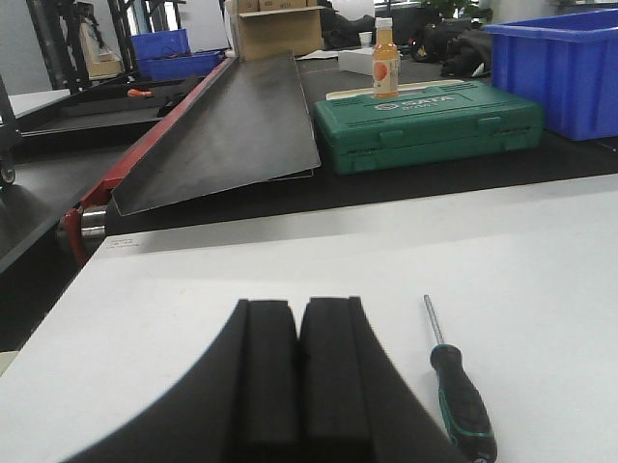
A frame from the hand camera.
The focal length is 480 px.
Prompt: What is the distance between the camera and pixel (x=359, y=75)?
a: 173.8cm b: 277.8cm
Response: a

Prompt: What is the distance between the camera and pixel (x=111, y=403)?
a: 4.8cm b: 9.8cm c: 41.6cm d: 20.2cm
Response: c

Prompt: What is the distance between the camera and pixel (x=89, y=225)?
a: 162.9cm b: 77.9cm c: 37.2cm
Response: b

